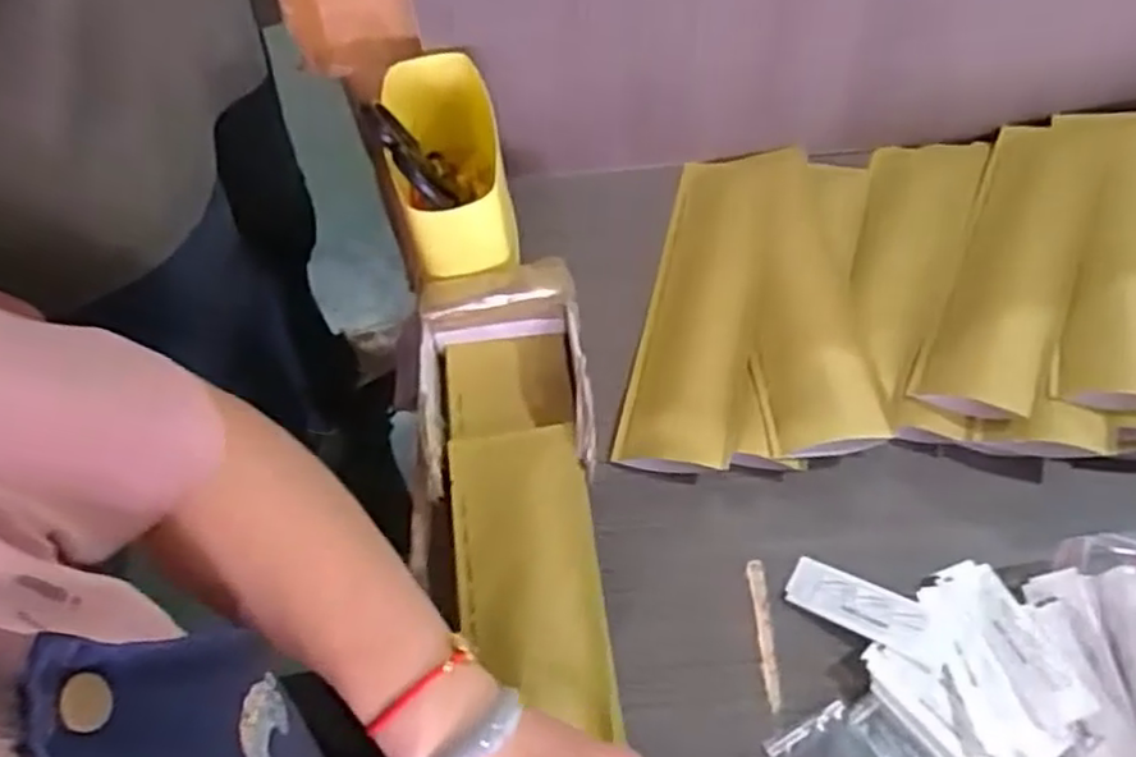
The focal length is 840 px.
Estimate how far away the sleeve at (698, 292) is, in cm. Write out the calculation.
Endpoints: (749, 156), (669, 473)
Real span ≈ 23.5 cm
Span in the image = √((749 − 669)² + (473 − 156)²) = 327 px
Depth = focal length × real span ÷ span in the image = 840 × 23.5 ÷ 327 = 60.4 cm
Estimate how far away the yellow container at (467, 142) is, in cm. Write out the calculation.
Endpoints: (423, 54), (467, 275)
Real span ≈ 15.7 cm
Span in the image = √((467 − 423)² + (275 − 54)²) = 225 px
Depth = focal length × real span ÷ span in the image = 840 × 15.7 ÷ 225 = 58.6 cm
